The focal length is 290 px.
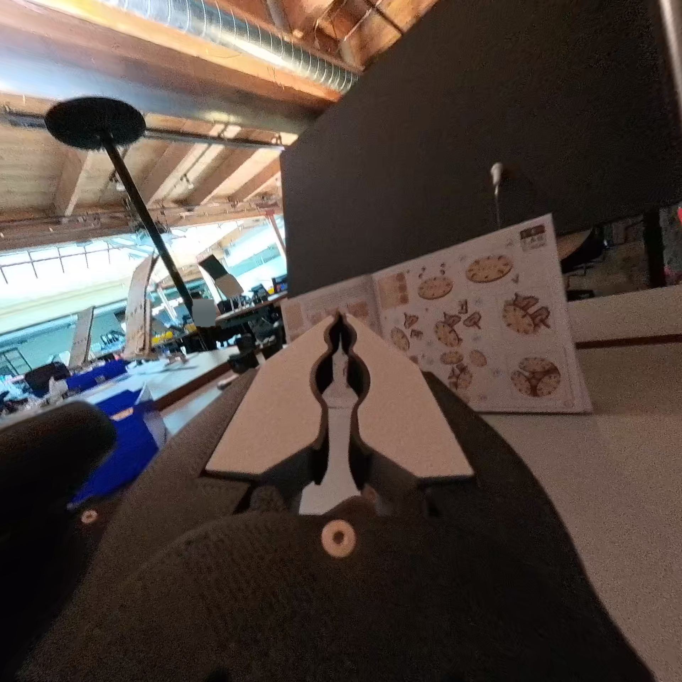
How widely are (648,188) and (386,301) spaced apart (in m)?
0.226

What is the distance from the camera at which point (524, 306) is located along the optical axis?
25.5 centimetres

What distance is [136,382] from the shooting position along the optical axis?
3.816ft

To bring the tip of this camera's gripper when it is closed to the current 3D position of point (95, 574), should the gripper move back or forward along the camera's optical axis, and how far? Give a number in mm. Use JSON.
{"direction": "back", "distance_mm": 104}

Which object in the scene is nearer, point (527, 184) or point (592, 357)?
point (527, 184)

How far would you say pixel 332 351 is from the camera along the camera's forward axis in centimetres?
13.2

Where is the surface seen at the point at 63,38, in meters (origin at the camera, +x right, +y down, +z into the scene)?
(-1.737, -1.895, 1.790)

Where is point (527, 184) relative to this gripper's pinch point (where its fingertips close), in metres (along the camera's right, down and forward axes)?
(0.171, -0.129, 0.109)

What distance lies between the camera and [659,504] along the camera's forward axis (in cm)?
16.2

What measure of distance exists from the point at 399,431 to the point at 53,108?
1.921 meters

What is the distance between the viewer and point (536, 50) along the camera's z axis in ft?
0.834

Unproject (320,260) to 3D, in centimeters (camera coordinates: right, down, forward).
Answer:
(-3.2, -12.4, 44.1)

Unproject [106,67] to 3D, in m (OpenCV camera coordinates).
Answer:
(-1.616, -1.882, 1.968)

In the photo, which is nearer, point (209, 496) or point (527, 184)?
point (209, 496)

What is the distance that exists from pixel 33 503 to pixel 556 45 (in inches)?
17.21

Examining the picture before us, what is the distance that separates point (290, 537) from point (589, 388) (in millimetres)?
323

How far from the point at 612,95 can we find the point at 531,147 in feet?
0.185

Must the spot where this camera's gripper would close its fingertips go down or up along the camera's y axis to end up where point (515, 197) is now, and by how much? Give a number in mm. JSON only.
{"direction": "up", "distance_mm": 121}

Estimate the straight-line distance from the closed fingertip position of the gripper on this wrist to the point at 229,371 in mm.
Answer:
812

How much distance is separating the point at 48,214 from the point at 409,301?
259.12 inches

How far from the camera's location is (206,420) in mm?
77

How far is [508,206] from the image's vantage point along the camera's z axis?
0.896 feet

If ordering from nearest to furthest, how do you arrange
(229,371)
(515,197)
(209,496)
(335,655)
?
(335,655) → (209,496) → (515,197) → (229,371)

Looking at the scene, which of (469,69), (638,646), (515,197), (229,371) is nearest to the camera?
(638,646)

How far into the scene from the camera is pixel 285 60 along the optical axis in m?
2.512

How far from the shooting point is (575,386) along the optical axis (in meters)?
0.240

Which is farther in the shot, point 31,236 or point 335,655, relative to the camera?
point 31,236
